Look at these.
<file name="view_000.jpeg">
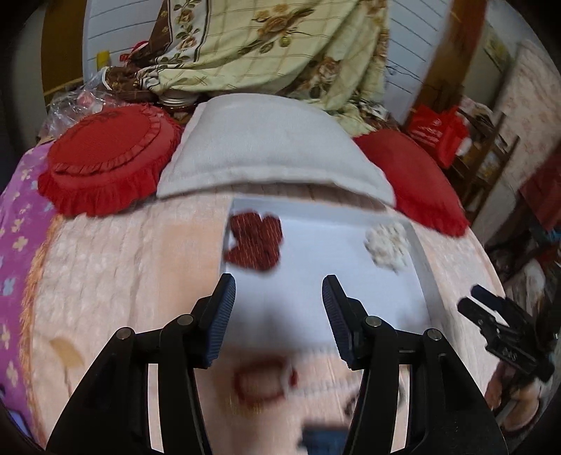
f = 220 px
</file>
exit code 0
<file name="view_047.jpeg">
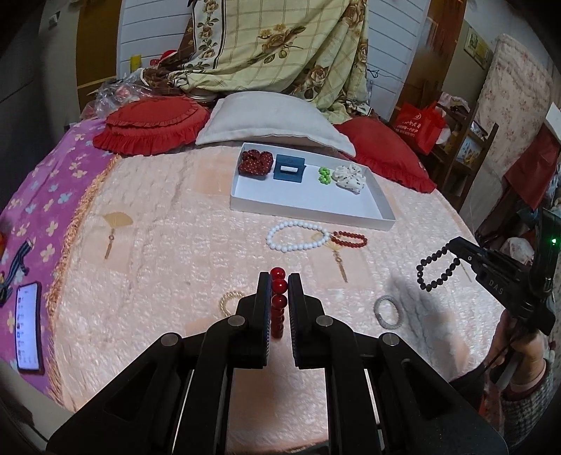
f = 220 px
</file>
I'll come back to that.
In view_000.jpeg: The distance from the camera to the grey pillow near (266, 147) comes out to 32 centimetres.
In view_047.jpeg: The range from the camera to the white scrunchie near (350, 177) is 49 centimetres.
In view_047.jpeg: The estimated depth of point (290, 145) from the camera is 61 centimetres.
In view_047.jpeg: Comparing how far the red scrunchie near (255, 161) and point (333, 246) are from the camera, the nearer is point (333, 246).
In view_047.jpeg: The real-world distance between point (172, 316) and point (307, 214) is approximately 28 centimetres.
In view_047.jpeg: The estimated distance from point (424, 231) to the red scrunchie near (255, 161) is 45 centimetres.
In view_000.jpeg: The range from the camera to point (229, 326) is 22 centimetres.
